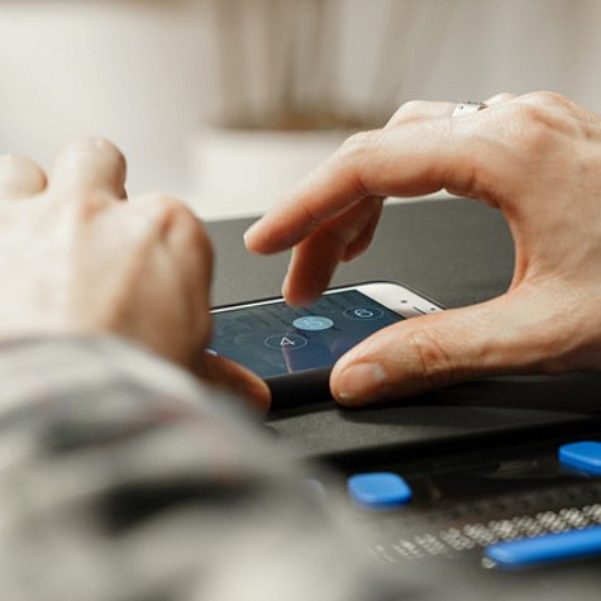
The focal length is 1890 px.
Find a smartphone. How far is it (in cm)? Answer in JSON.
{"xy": [309, 335], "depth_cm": 62.7}
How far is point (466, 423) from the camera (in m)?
0.563
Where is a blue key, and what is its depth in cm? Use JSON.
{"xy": [378, 490], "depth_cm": 51.9}
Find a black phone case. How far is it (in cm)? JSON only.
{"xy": [309, 378], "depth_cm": 58.3}
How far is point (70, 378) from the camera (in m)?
0.389
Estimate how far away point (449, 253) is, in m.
0.769
